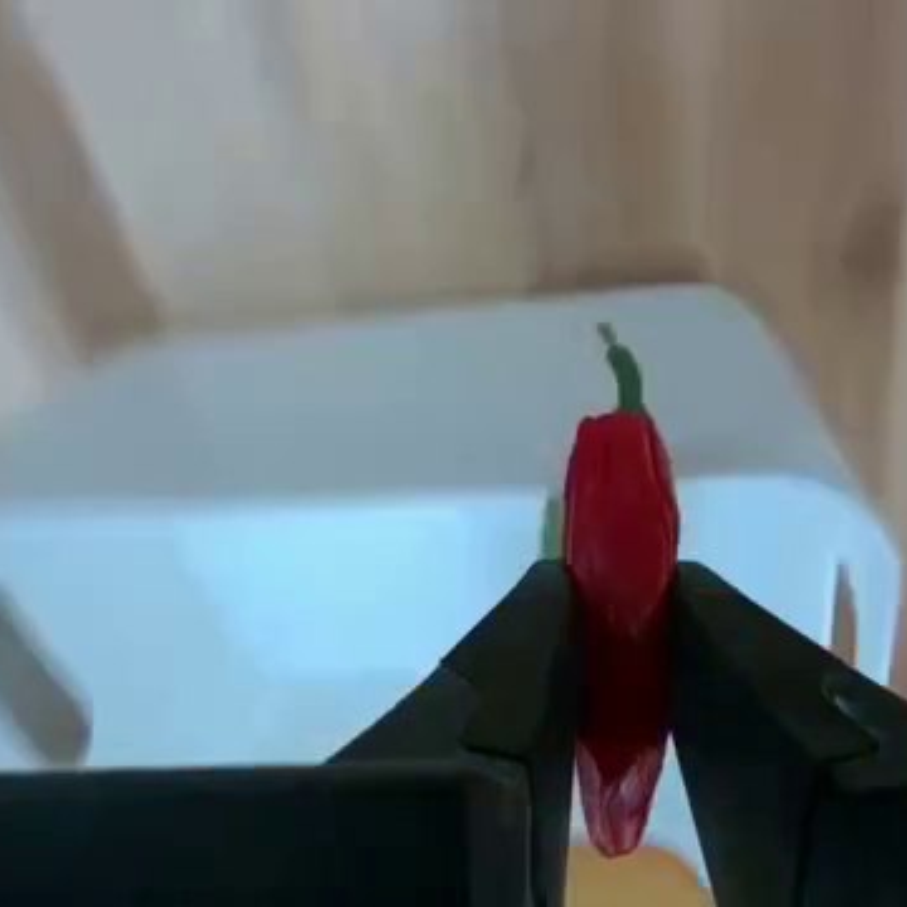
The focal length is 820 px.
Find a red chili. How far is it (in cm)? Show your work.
Pixel: (623, 530)
Edge pixels: (575, 590), (666, 590)
Span in pixels = 666 − 575 = 91 px
Physical span ≈ 1.1 cm
Distance from the camera = focal length × physical span / span in pixels = 820 × 1.1 / 91 = 9.9 cm
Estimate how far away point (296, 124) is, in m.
0.172
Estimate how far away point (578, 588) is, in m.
0.096
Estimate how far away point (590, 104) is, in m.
0.164
